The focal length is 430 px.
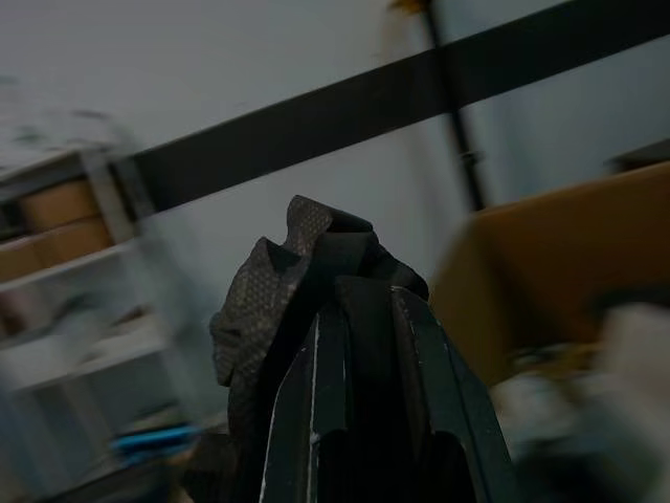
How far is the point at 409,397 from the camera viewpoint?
0.238ft

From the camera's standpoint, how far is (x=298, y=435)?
0.07 meters

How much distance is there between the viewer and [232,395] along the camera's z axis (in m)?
0.10

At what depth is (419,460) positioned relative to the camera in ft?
0.22

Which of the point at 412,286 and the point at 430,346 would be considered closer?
the point at 430,346

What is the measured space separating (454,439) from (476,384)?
1.1 centimetres

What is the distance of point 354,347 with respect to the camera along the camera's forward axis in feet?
0.27

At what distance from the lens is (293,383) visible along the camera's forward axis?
0.07 m

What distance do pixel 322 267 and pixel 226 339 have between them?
37 millimetres

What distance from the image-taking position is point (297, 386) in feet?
0.24

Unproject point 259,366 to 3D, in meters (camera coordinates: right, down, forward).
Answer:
(-0.017, 0.030, 0.097)

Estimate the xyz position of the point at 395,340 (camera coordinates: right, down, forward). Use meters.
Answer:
(0.013, 0.021, 0.087)

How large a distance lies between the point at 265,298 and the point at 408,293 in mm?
37

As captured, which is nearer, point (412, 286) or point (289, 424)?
point (289, 424)

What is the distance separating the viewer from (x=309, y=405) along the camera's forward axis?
0.07 m

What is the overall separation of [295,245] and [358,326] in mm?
45

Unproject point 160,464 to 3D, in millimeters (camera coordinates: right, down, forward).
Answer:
(-199, 264, 482)

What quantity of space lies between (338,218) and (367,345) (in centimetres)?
5.2

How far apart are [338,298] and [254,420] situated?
0.03 metres

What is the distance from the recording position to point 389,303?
0.10 m

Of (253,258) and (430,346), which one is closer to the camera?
(430,346)
